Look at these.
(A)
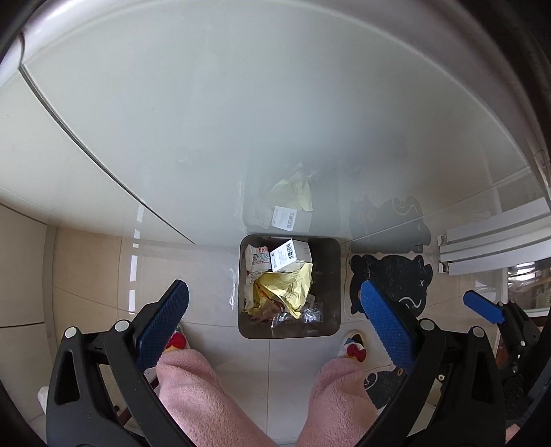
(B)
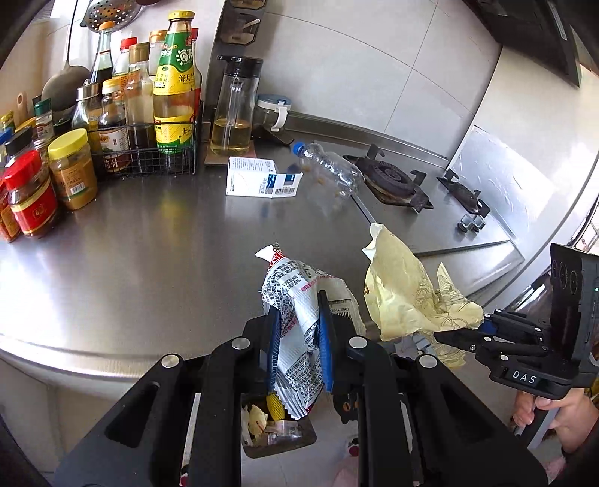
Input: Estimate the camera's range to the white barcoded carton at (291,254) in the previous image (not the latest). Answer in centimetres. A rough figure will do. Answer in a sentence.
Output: The white barcoded carton at (291,254) in the previous image (not the latest) sits about 40 centimetres away.
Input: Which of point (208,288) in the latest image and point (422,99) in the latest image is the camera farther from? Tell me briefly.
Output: The more distant is point (422,99) in the latest image.
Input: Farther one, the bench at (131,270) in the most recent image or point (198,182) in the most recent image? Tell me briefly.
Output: Point (198,182) in the most recent image is further away.
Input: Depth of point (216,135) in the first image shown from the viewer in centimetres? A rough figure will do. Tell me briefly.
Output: Approximately 12 centimetres.
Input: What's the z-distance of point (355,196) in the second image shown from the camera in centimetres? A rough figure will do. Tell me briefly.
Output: About 42 centimetres.
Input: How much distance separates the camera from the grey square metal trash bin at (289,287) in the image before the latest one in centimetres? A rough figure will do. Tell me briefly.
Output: I'd say 38 centimetres.
